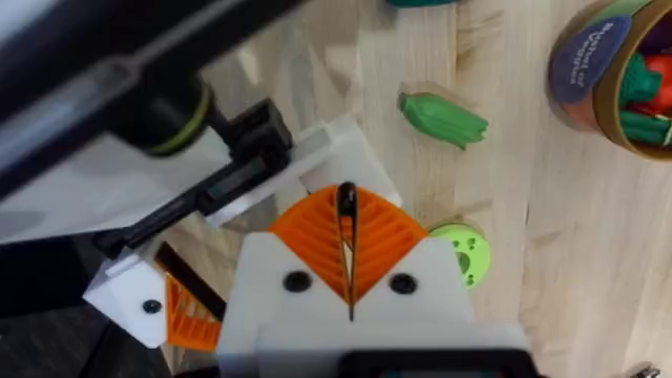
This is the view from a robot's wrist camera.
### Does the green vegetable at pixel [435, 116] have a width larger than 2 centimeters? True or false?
true

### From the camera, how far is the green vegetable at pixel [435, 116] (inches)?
13.8 inches

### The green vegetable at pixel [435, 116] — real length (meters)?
0.089 meters

